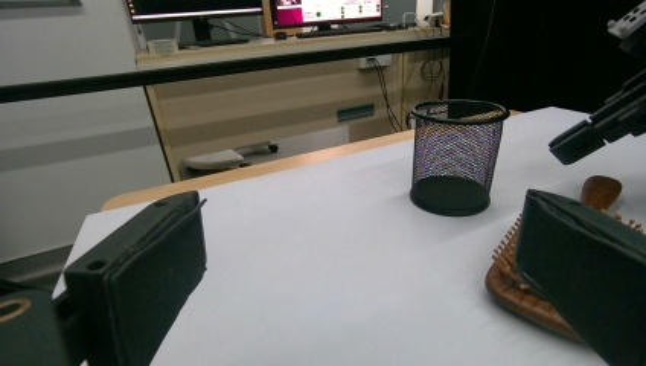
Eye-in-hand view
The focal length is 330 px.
Prompt: After mirroring the image top-to-bottom, is the wooden hairbrush at (512, 293) on the left or right side?
Response: right

Prompt: To push the cup at (459, 124) off the farther of the photo's left and right edges, which side of it do I poke, right or left?
Response: right

Prompt: If a hook dragged the cup at (459, 124) horizontally until it reached the nearer side edge of the picture, would it move right or left?
Response: right

